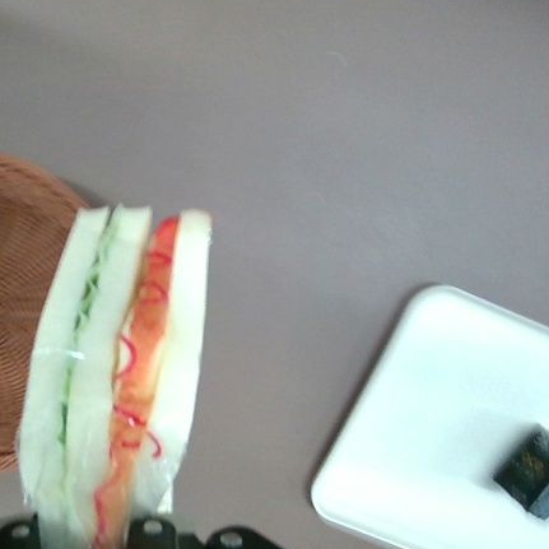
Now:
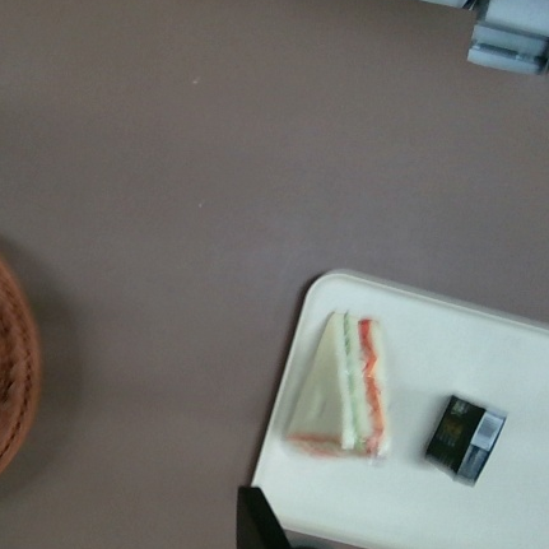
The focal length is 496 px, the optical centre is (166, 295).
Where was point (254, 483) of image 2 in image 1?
[316, 481]
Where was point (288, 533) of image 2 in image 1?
[339, 528]
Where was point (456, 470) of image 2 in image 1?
[527, 506]
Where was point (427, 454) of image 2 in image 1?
[495, 481]
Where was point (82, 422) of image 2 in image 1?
hidden
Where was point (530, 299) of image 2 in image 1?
out of view
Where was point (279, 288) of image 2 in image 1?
[380, 293]
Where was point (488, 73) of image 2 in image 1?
out of view
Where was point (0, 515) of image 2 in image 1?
hidden
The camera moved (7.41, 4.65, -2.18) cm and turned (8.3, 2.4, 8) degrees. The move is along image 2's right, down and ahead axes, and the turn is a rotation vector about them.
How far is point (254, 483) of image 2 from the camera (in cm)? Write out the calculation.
Match in image 1: (316, 481)
Lens distortion: small
Corrected for the turn = (316, 481) rotated by (-8.3, -2.4, -8) degrees = (333, 542)
Shift in x = 333 - 254 = 79 px
Pixels from centre = 333 - 166 = 167 px
Depth = (focal length * move right - pixels from centre * move ahead) / shift = (496 * 7.41 - 167 * (-2.18)) / 79 = (3675.36 - (-364.06)) / 79 = 4039.42 / 79 = 51.1 cm
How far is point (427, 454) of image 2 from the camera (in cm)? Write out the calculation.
Match in image 1: (495, 481)
Lens distortion: small
Corrected for the turn = (495, 481) rotated by (-8.3, -2.4, -8) degrees = (513, 512)
Shift in x = 513 - 427 = 86 px
Pixels from centre = 513 - 166 = 347 px
Depth = (focal length * move right - pixels from centre * move ahead) / shift = (496 * 7.41 - 347 * (-2.18)) / 86 = (3675.36 - (-756.46)) / 86 = 4431.82 / 86 = 51.5 cm
